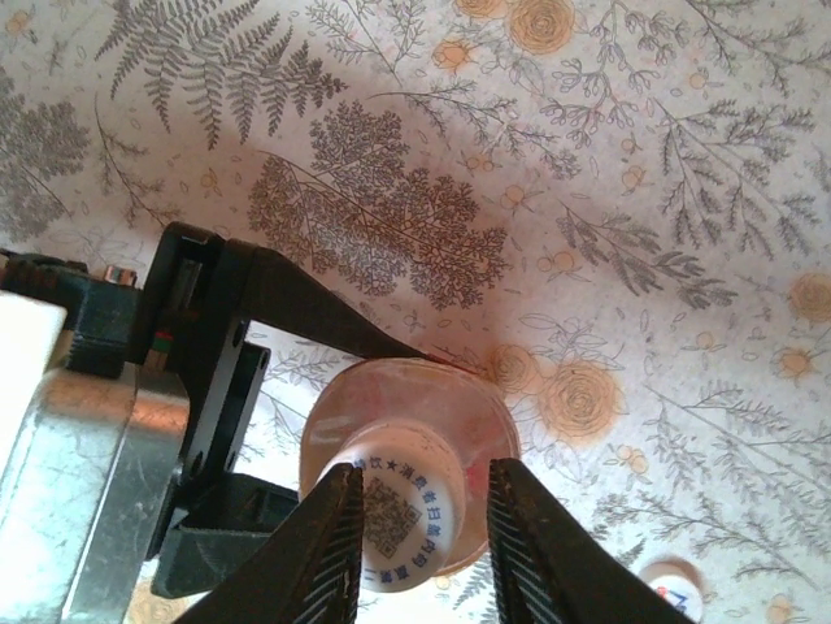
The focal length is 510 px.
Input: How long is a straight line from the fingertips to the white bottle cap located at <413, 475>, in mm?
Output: 4 mm
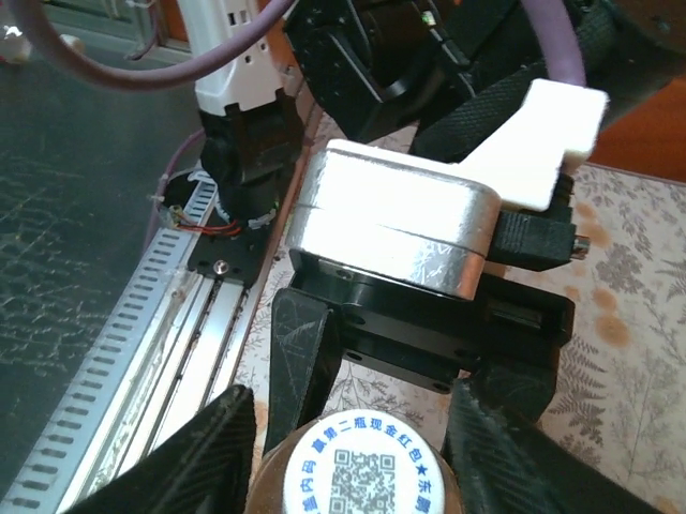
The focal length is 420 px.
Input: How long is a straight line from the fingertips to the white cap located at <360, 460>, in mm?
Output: 24 mm
